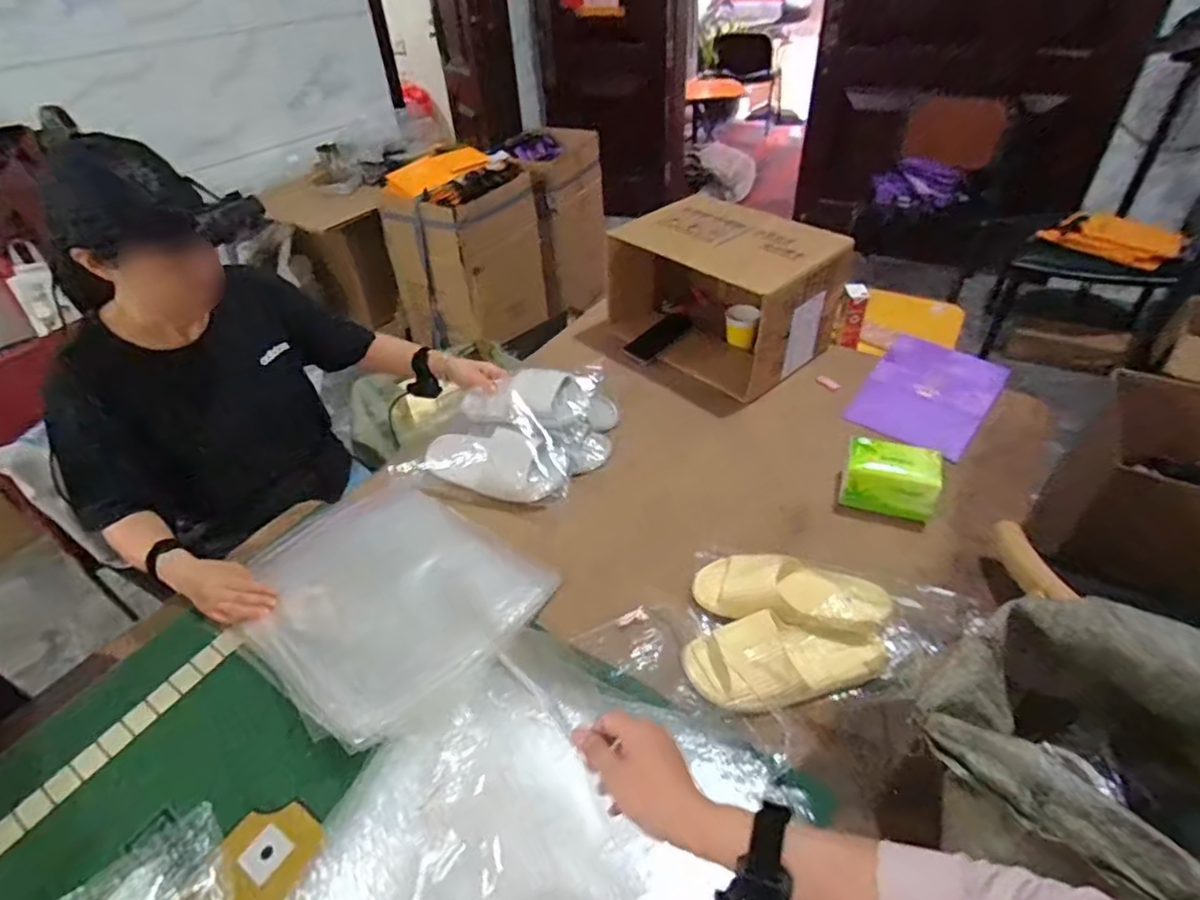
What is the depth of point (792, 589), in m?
0.783
